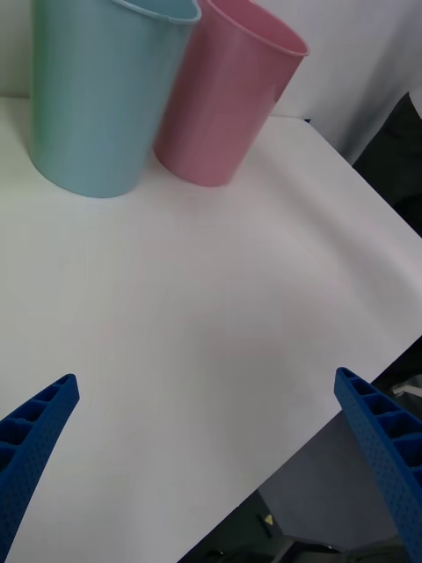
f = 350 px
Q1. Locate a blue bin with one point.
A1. [100, 98]

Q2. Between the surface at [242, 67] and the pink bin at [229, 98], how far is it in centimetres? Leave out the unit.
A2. 3.8

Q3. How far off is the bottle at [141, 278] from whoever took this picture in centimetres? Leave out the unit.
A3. not visible

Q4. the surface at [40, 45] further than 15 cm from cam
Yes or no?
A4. yes

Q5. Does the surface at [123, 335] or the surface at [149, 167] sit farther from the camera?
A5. surface at [149, 167]

